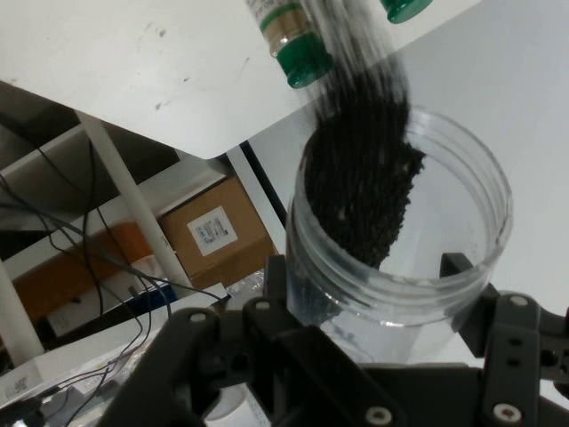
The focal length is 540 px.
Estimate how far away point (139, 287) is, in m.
1.217
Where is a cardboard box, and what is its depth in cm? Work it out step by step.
Position in the image: (216, 233)
Edge pixels: (196, 197), (241, 277)
Size in pixels = sqrt((241 - 196)**2 + (277 - 197)**2) = 92 px
Real size ~ 22.7 cm
Depth = focal length * real size / size in pixels = 540 * 22.7 / 92 = 133.2 cm
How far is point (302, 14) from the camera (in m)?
0.375
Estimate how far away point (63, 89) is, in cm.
43.4
